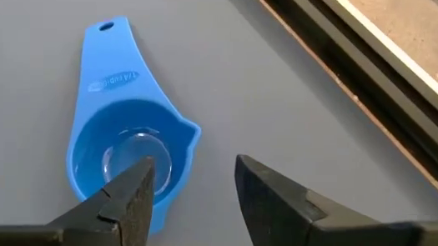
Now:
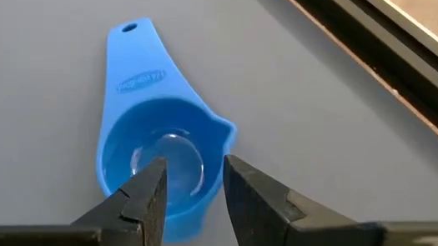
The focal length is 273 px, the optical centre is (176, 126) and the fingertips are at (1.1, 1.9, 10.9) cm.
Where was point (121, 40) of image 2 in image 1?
[97, 39]
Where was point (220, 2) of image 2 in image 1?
[196, 4]
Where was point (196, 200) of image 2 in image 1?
[159, 199]
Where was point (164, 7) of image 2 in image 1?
[141, 7]
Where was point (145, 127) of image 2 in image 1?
[113, 128]
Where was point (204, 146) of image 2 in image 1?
[172, 145]
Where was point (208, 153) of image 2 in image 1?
[175, 153]
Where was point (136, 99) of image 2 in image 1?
[107, 100]
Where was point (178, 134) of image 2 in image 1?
[147, 133]
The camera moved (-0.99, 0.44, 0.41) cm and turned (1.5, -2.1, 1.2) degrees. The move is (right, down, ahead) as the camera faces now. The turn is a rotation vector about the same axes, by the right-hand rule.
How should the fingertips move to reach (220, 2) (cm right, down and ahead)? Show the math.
In image 1: (196, 4)
Lens distortion: small
Corrected for the turn = (196, 4) rotated by (-1.5, 2.1, -1.2) degrees = (203, 12)
Disparity in x = 203 - 220 = -17 px
Pixels from centre = 203 - 176 = 27 px
Depth = (focal length * move right - pixels from centre * move ahead) / disparity = (273 * (-0.99) - 27 * 0.41) / (-17) = (-270.27 - 11.07) / (-17) = -281.34 / (-17) = 16.5 cm
Right of the camera = (x - centre x) * depth / focal length = (220 - 176) * 16.5 / 273 = 2.7 cm
Down from the camera = (y - centre y) * depth / focal length = (2 - 126) * 16.5 / 273 = -7.5 cm
From the fingertips = (right, down, depth) - fingertips = (2.7, -7.5, 16.5) - (1.1, 1.9, 10.9) = (1.6, -9.4, 5.6) cm
Between the fingers? no
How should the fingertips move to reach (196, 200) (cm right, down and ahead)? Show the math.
In image 1: (159, 199)
Lens distortion: small
Corrected for the turn = (159, 199) rotated by (-1.5, 2.1, -1.2) degrees = (171, 207)
Disparity in x = 171 - 196 = -25 px
Pixels from centre = 171 - 176 = -5 px
Depth = (focal length * move right - pixels from centre * move ahead) / disparity = (273 * (-0.99) - (-5) * 0.41) / (-25) = (-270.27 - (-2.05)) / (-25) = -268.22 / (-25) = 10.7 cm
Right of the camera = (x - centre x) * depth / focal length = (196 - 176) * 10.7 / 273 = 0.8 cm
Down from the camera = (y - centre y) * depth / focal length = (200 - 126) * 10.7 / 273 = 2.9 cm
From the fingertips = (right, down, depth) - fingertips = (0.8, 2.9, 10.7) - (1.1, 1.9, 10.9) = (-0.3, 1.0, -0.2) cm
Between the fingers? yes
